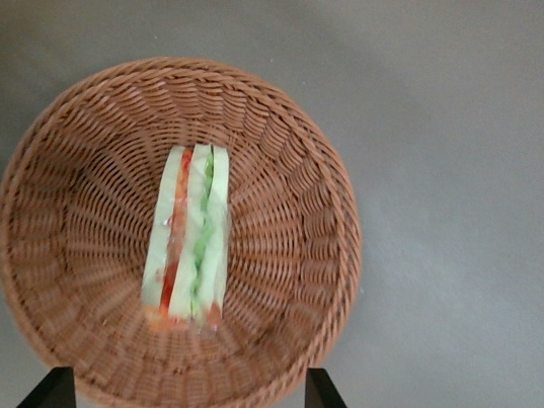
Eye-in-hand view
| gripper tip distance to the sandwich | 112 millimeters |
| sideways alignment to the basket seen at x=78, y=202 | Left 117 millimeters |
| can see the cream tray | 0 |
